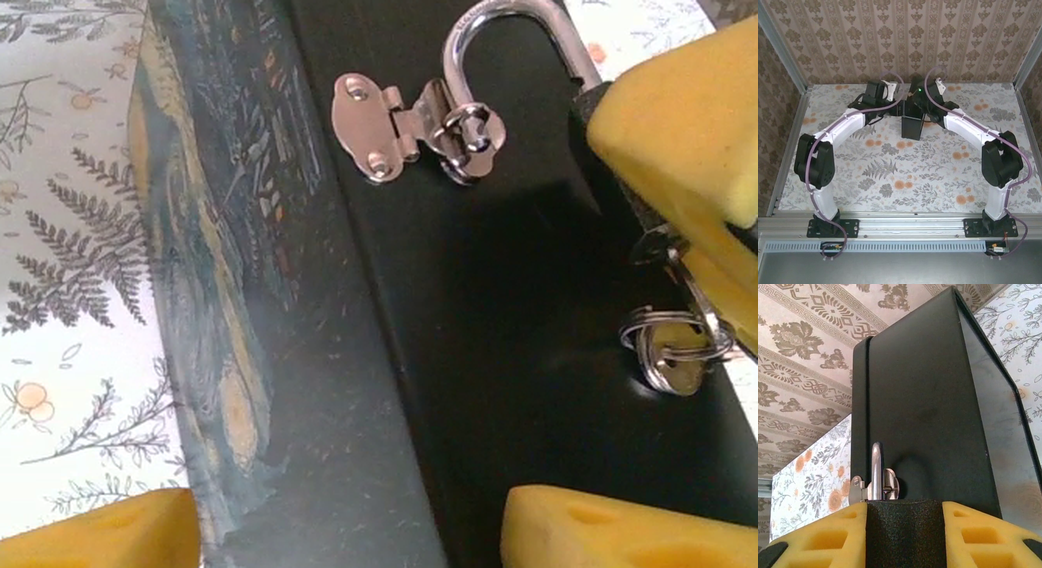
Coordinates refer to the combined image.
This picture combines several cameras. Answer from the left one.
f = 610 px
Is the padlock at (515, 43) sitting left or right of the fingertips? Answer: Right.
Tell me whether the black box at (515, 414) is left or right of the end effector. Answer: Right.
How much more must the gripper move forward for its fingers to be level with the padlock at (515, 43)? Answer: Roughly 72 mm.
How far sideways must you move the gripper to be aligned with the key at (698, 301)? Answer: Right by 58 mm.
Looking at this photo, what's the depth of the black box at (515, 414)? Answer: Roughly 99 mm.
As seen by the hand camera, should the hand move up or down to line up on the black box at (515, 414)? Answer: Up.
Distance the end effector must still advance to draw level with the key at (698, 301)? Answer: Roughly 28 mm.
